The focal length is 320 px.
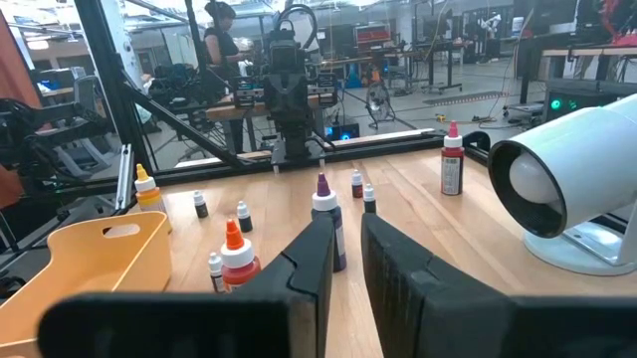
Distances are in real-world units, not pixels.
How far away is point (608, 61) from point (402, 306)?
447.5 centimetres

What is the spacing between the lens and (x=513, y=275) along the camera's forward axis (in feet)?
1.112

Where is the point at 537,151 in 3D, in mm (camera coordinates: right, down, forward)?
(205, -25, 299)

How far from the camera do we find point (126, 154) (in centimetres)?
70.5

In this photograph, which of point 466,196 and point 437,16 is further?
point 437,16

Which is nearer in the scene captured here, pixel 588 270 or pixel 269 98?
pixel 588 270

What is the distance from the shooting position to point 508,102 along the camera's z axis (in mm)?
4114

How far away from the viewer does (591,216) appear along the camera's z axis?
0.996 ft

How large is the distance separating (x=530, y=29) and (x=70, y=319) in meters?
5.128

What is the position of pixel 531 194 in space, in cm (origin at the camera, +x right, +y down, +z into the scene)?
(22.5, 1.7, 33.7)

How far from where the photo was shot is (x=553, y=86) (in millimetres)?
3410

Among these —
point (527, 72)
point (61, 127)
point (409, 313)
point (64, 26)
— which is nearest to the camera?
point (409, 313)

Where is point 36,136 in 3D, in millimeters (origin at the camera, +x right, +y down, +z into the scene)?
(-585, -87, 666)

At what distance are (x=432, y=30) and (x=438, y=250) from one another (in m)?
4.422

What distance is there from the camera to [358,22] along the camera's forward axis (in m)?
3.935

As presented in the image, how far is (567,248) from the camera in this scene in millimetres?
358

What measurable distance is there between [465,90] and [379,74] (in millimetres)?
1229

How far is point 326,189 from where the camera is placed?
0.362m

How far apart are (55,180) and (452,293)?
959 millimetres

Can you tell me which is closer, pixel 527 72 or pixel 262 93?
pixel 262 93

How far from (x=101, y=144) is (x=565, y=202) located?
9.818ft

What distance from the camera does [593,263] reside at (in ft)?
1.091

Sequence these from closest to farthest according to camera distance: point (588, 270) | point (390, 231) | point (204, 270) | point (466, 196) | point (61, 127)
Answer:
point (390, 231) → point (588, 270) → point (204, 270) → point (466, 196) → point (61, 127)
